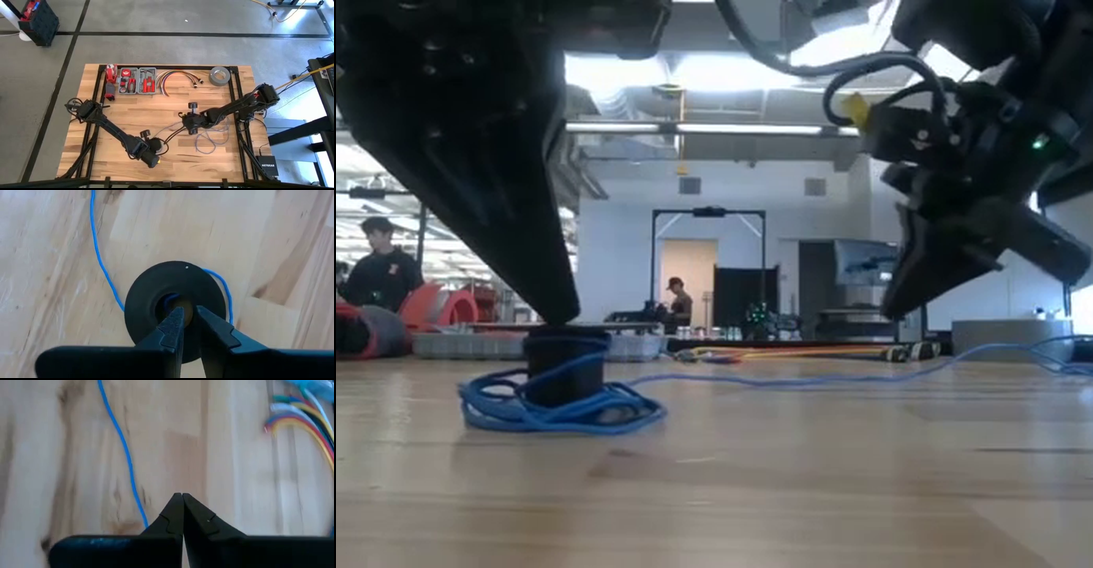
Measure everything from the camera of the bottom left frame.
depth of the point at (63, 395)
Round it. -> 0.13 m
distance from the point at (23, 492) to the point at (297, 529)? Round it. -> 0.31 m
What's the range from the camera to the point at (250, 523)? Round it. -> 0.19 m
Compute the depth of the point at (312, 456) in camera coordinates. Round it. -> 0.27 m
